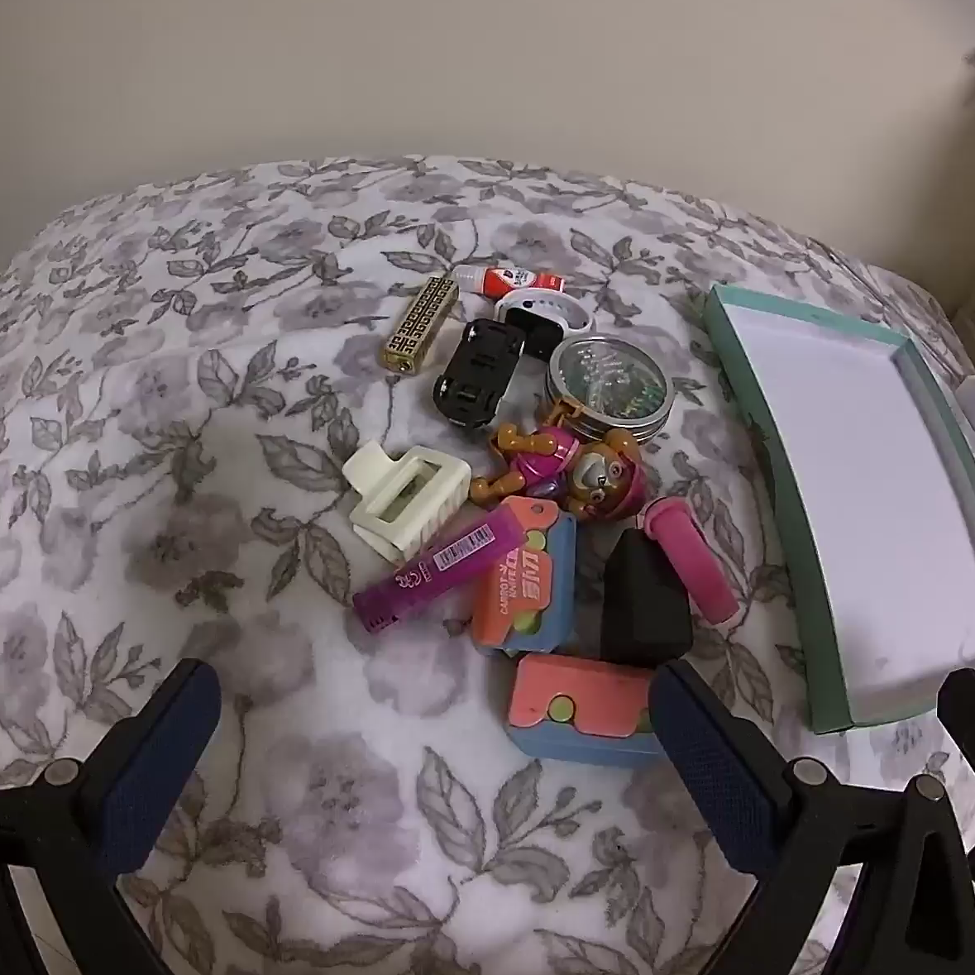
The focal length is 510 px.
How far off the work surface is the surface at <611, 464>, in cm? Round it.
about 3 cm

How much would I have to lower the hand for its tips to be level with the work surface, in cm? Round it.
about 8 cm

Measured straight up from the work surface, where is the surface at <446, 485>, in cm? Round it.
about 3 cm

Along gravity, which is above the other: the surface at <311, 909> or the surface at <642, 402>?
the surface at <642, 402>

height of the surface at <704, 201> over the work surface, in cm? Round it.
about 0 cm

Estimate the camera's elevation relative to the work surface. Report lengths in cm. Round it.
about 21 cm

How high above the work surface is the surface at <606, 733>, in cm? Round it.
about 2 cm

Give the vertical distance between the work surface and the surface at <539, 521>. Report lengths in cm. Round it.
about 2 cm

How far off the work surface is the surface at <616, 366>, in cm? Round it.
about 3 cm

